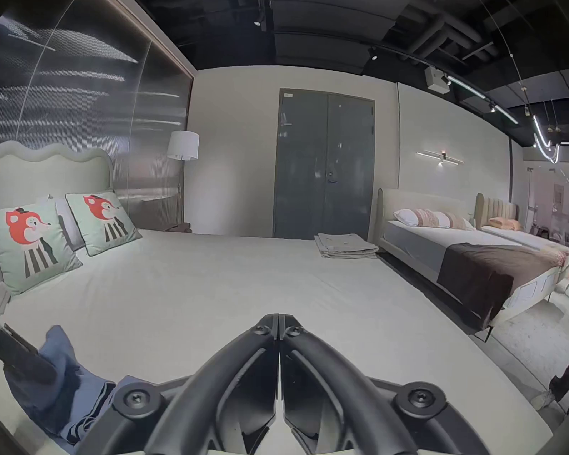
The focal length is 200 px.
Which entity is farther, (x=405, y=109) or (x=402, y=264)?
(x=405, y=109)

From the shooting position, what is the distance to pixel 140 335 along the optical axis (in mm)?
341

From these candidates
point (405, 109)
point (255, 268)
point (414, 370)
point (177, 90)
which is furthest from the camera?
point (405, 109)

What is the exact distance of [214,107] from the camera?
2.561 meters

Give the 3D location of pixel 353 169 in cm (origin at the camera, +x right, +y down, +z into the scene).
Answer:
(99.1, -83.7, 275.0)

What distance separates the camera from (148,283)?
57.8 cm

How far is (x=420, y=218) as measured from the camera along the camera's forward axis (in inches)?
89.53

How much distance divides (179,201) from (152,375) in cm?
277.5

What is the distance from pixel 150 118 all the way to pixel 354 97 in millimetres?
2781

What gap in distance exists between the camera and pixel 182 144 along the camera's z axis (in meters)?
1.907

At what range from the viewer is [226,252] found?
974mm

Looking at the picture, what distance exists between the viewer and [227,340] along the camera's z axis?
390mm

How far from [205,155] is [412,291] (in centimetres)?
291.9

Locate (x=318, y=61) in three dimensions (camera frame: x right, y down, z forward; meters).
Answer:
(0.489, -2.422, 2.276)

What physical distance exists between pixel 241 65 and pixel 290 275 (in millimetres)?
3238

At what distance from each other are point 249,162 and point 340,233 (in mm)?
1664

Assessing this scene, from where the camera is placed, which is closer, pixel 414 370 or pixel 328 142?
pixel 414 370

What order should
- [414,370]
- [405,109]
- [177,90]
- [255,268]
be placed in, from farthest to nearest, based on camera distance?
[405,109] > [177,90] > [255,268] > [414,370]

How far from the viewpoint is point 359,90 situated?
2508 mm

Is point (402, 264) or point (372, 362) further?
point (402, 264)

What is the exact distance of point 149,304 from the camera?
46.6 centimetres

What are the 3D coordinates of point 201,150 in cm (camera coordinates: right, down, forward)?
(-120.4, -113.4, 267.1)

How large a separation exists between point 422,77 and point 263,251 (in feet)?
13.343
